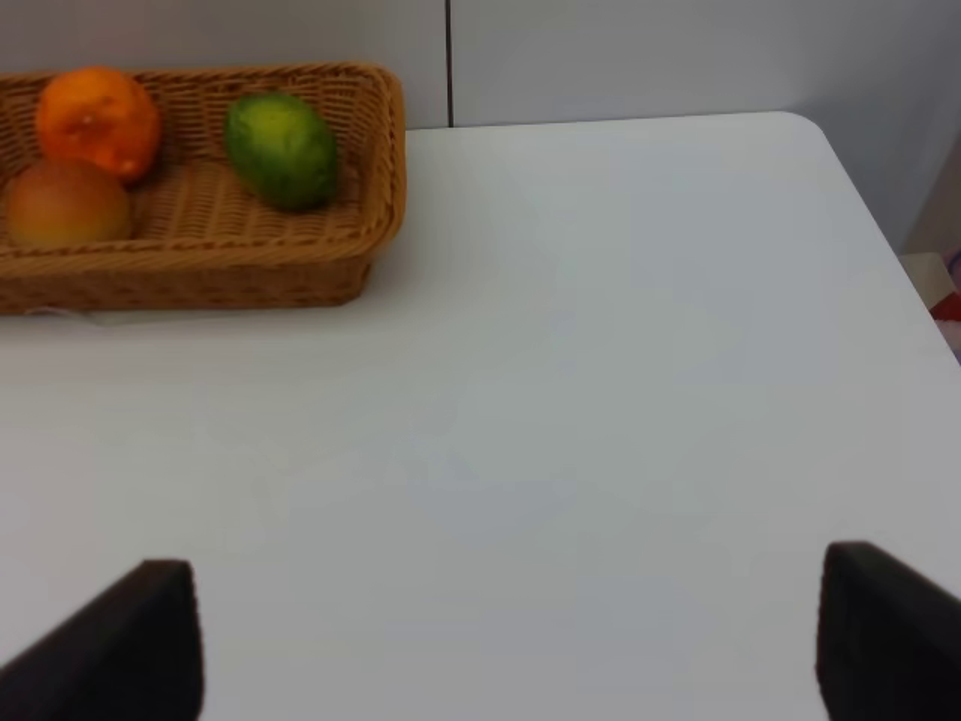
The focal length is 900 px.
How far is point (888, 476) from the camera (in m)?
0.445
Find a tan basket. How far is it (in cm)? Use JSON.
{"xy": [207, 247], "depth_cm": 48.0}
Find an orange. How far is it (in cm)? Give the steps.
Pixel: (98, 116)
Edges: (87, 159), (115, 70)
Span in the image = √((115 − 87)² + (159 − 70)²) = 93 px
Actual span ≈ 5.8 cm
Distance from the camera = focal length × actual span / span in the image = 900 × 5.8 / 93 = 56.1 cm
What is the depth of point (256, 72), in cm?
59.1
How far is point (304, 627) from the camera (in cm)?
39.7
